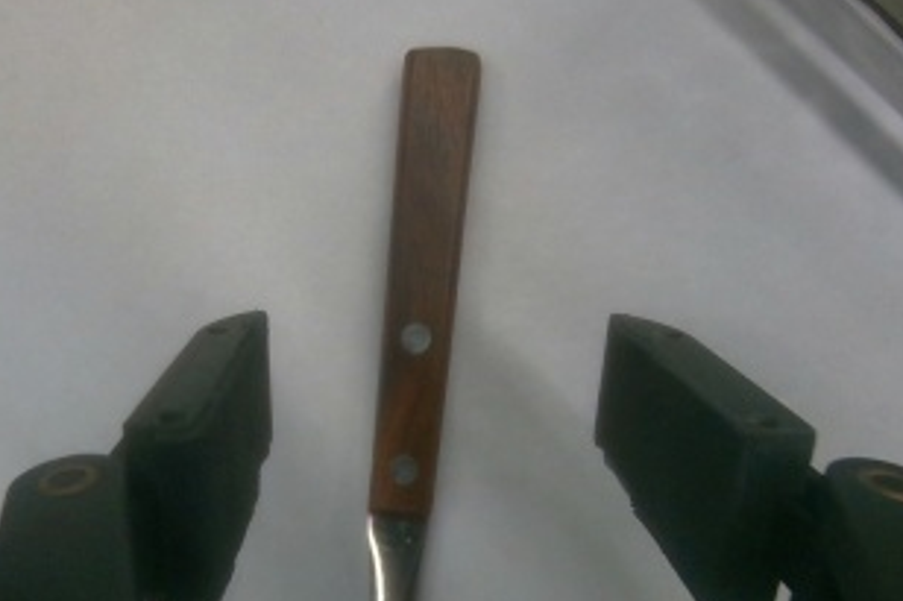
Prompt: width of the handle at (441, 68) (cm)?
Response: approx. 1.4 centimetres

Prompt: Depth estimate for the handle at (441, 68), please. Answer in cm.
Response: approx. 13.3 centimetres

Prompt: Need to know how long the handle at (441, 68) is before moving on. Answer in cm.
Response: approx. 9.7 centimetres

